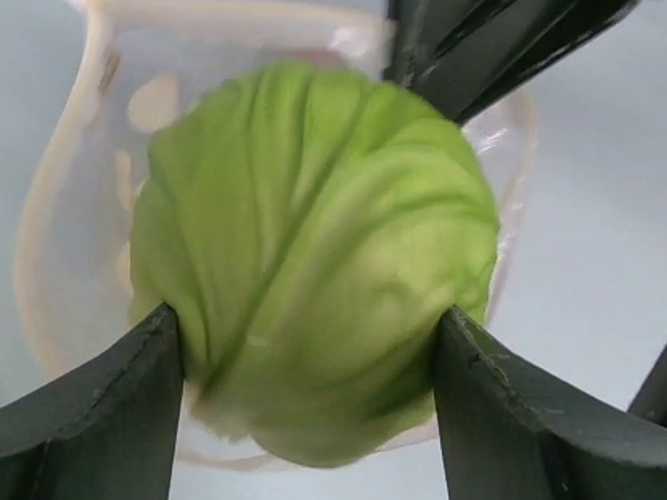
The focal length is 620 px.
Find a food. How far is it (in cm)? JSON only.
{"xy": [315, 211], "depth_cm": 12.7}
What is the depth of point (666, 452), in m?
0.06
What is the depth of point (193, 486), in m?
0.38
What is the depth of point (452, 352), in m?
0.12
